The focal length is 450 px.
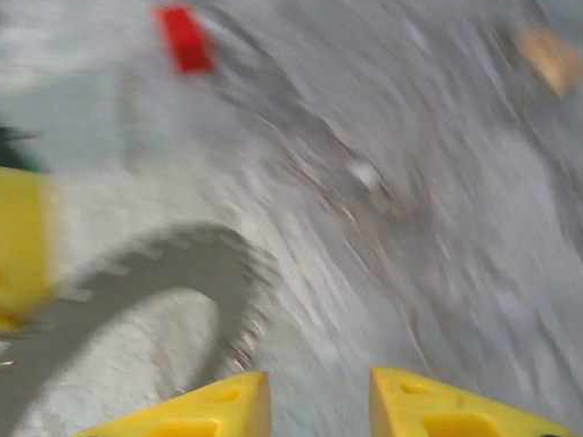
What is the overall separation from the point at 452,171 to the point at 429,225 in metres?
0.05

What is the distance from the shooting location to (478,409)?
0.07 m

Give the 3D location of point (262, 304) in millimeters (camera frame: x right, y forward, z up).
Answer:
(-17, 263, -51)

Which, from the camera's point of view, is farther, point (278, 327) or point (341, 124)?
point (341, 124)

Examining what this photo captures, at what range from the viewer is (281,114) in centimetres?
35.4

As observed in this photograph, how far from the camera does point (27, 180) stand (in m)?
0.11

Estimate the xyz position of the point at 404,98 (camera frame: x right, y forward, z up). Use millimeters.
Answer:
(94, 363, 99)

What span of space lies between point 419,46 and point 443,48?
0.86 inches

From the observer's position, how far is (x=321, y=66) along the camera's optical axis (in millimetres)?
388

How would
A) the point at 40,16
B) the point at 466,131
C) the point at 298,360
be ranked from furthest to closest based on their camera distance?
the point at 40,16, the point at 466,131, the point at 298,360

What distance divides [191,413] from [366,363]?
184mm

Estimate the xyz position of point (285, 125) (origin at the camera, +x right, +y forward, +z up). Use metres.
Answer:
(-0.004, 0.347, 0.072)

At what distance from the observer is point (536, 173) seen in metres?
0.32

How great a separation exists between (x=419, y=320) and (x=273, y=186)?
13.3cm

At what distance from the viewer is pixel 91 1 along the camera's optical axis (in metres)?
0.45

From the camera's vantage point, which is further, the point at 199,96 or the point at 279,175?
the point at 199,96

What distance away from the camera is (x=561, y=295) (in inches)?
10.26

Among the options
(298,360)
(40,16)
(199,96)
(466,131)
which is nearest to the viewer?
(298,360)

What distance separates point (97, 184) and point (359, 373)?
0.22 meters

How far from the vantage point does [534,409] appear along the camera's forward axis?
225mm

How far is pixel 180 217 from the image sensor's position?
30.0 cm

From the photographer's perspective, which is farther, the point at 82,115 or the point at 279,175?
the point at 82,115

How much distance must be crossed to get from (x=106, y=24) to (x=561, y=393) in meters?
0.47
